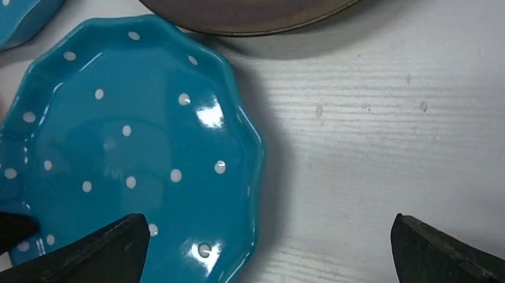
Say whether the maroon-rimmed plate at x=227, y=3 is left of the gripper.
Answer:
Yes.
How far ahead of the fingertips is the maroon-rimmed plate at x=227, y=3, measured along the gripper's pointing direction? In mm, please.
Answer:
122
